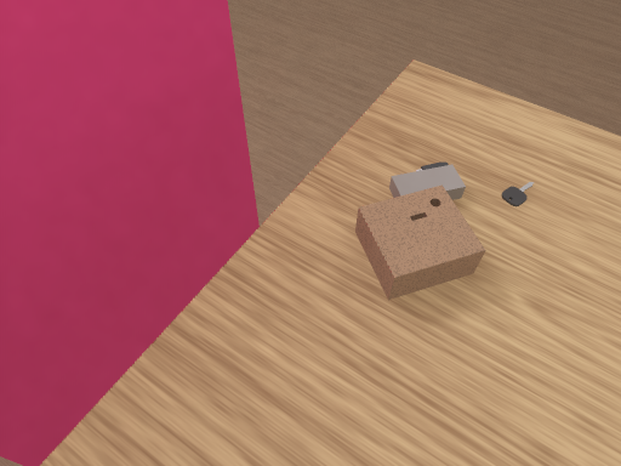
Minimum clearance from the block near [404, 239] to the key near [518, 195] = 81mm
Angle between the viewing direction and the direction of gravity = 36 deg
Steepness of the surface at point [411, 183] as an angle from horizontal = 0 deg
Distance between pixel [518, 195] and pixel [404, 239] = 172mm
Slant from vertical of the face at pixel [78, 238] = 0 deg
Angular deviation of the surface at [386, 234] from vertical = 90 deg
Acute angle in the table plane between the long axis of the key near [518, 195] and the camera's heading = 53 deg
